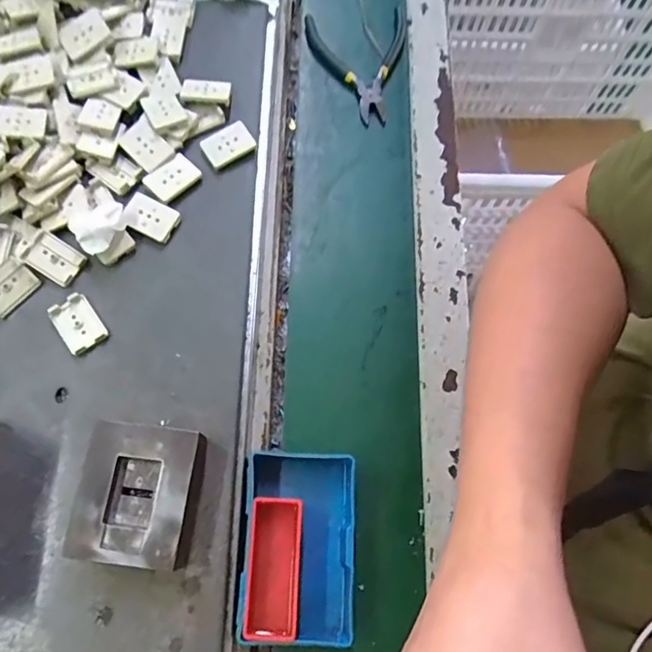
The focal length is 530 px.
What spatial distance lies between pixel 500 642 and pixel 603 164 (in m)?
0.242

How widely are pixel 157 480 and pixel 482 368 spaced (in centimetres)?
20.3

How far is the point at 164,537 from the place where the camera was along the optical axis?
300mm

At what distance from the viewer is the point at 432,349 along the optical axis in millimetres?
401

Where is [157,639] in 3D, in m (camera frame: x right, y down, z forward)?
(-0.100, 0.186, 0.302)

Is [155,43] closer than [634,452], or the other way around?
[634,452]

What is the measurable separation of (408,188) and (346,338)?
142mm

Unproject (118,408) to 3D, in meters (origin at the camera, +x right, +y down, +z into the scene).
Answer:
(-0.139, 0.055, 0.351)

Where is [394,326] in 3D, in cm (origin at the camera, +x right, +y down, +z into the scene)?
(5.2, 0.1, 40.6)

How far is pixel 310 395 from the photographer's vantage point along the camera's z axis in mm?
403

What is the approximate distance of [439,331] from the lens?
0.406m

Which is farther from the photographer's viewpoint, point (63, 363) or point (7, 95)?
point (7, 95)

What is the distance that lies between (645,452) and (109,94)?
17.76 inches

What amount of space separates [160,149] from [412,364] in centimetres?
24.9

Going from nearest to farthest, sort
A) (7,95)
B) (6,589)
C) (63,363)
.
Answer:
(6,589), (63,363), (7,95)

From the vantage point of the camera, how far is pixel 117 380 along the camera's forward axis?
0.358 m

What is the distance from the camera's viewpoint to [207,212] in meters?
0.400

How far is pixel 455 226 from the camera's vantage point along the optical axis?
17.25 inches

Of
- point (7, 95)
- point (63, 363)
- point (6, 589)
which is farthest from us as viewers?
point (7, 95)

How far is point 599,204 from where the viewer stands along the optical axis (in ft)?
0.918

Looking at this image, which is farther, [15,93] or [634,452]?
[15,93]

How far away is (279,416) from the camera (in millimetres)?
399

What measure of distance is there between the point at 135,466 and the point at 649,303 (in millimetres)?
305
